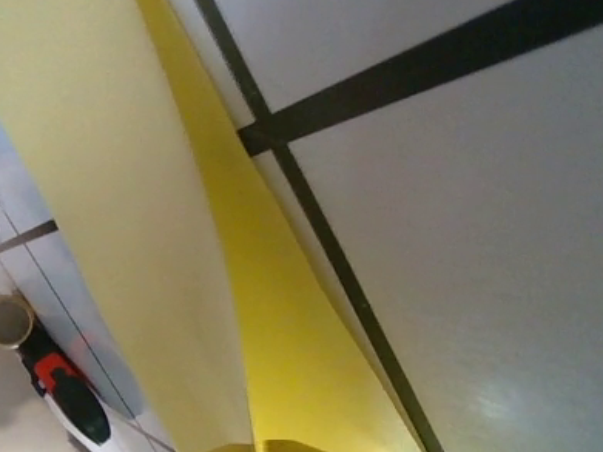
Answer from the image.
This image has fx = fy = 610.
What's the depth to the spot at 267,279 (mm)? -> I'd say 88 millimeters.
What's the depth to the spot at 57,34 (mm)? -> I'd say 105 millimeters.
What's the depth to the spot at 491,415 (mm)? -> I'd say 74 millimeters.
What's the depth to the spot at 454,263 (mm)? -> I'd say 65 millimeters.
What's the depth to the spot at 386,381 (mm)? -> I'd say 88 millimeters.
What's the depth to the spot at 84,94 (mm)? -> I'd say 109 millimeters.
